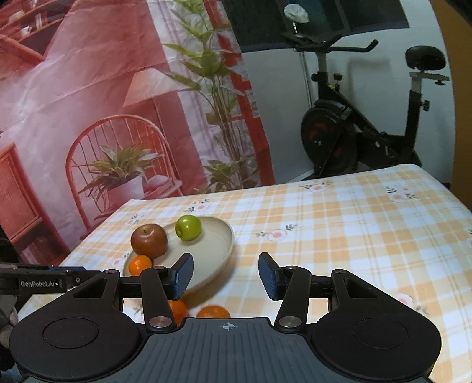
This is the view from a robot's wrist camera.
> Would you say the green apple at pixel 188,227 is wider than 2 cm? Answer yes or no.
yes
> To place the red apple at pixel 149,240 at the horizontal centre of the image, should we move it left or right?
right
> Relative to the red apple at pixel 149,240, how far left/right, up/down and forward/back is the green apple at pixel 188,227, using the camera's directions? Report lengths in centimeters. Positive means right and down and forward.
(6.4, -2.1, 2.5)
